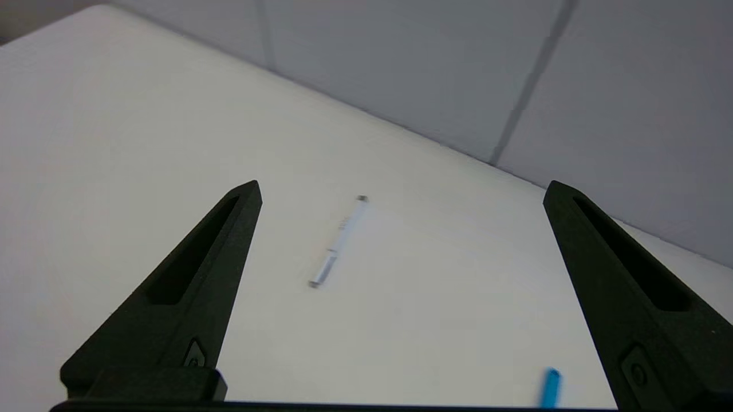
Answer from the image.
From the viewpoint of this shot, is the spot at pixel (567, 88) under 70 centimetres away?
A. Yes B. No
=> A
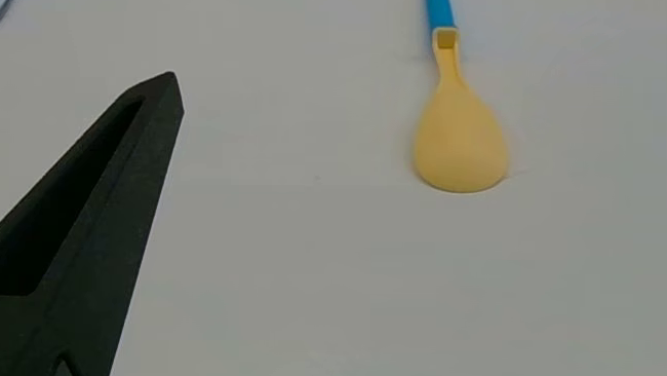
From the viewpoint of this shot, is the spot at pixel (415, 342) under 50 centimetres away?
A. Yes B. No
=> A
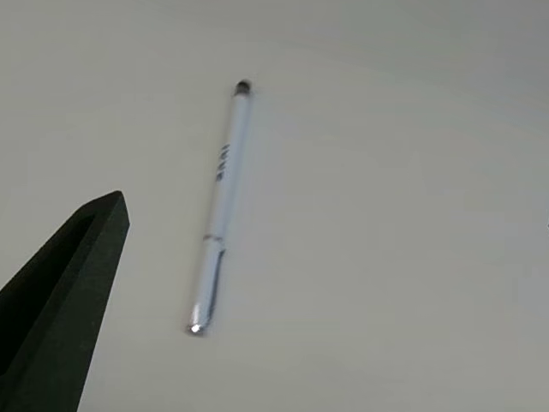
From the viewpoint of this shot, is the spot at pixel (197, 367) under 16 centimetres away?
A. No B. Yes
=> A
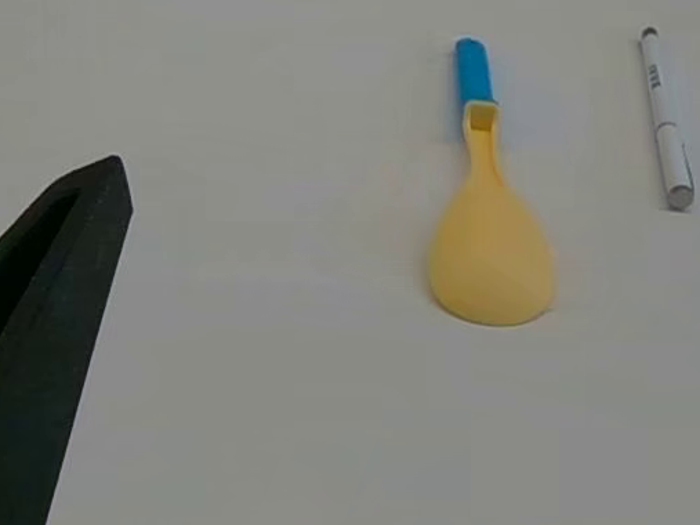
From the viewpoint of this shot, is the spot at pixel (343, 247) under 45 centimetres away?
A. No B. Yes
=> B
